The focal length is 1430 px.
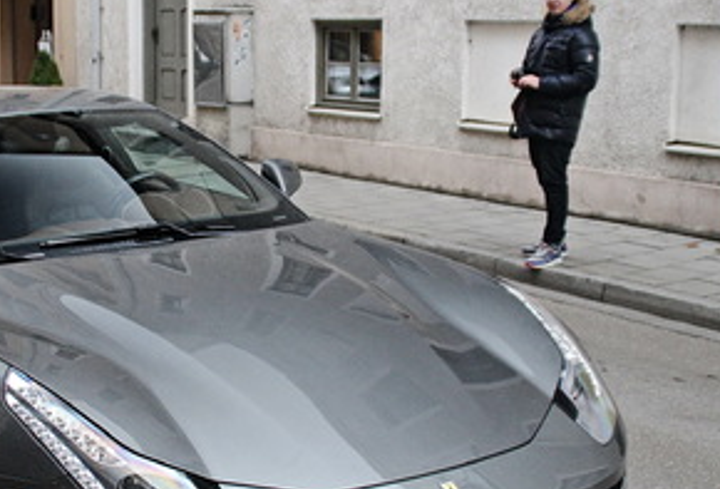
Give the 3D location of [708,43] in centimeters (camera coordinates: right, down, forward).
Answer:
(263, -152, 1128)

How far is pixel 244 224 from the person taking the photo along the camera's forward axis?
4.94m

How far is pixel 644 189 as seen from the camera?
1165 cm

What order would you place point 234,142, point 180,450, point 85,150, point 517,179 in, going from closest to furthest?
point 180,450, point 85,150, point 517,179, point 234,142

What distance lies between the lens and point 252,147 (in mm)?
16691

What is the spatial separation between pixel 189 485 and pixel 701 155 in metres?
8.66

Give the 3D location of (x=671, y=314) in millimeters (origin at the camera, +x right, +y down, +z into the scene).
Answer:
(1875, 426, 8883)

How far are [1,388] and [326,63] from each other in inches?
493

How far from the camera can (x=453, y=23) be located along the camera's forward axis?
44.9 ft

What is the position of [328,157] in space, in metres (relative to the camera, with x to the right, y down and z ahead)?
(-0.34, -0.92, 15.36)

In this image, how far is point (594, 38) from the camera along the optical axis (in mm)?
10017

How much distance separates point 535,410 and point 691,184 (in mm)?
7864

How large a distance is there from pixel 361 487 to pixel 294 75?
13.1 meters

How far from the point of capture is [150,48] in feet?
63.9

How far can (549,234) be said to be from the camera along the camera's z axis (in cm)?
1008

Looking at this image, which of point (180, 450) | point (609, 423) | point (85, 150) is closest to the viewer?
point (180, 450)

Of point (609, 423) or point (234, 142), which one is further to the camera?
point (234, 142)

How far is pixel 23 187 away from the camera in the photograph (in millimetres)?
4756

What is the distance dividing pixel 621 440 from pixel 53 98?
2.67 metres

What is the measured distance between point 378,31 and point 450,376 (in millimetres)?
11384

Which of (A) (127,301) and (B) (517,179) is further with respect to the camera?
(B) (517,179)

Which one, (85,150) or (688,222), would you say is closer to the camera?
(85,150)

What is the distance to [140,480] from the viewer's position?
10.4 feet
